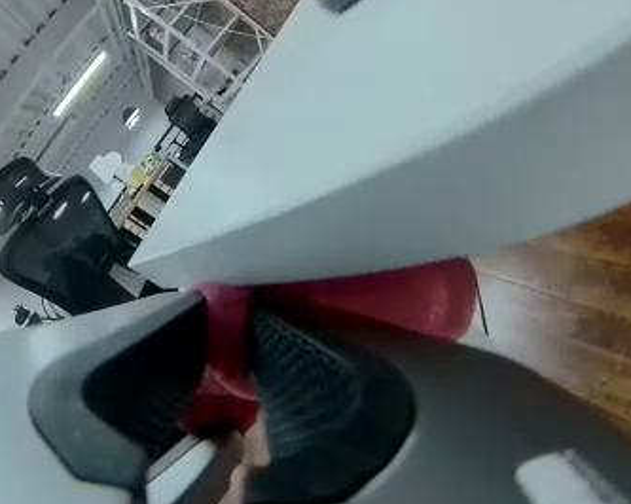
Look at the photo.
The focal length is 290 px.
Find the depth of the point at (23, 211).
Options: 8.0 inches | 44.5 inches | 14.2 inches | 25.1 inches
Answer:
25.1 inches
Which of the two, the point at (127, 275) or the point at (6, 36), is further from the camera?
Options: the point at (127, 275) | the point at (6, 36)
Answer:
the point at (6, 36)
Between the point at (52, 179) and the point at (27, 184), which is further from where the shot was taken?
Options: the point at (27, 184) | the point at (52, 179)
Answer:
the point at (52, 179)
